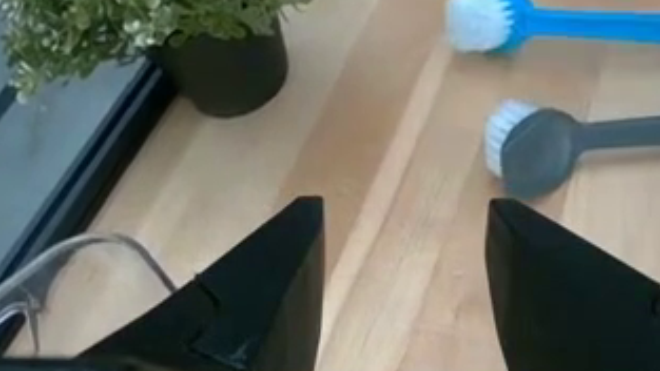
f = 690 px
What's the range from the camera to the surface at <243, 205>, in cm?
36.9cm or so.
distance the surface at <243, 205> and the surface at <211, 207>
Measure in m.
Estimated: 0.018m.
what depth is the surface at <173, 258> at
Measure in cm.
Depth: 35.8cm.
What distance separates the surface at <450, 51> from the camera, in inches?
Estimated at 15.4in.
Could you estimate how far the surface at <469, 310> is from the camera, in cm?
Depth: 29.1cm.
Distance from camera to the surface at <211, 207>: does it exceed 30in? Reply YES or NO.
NO
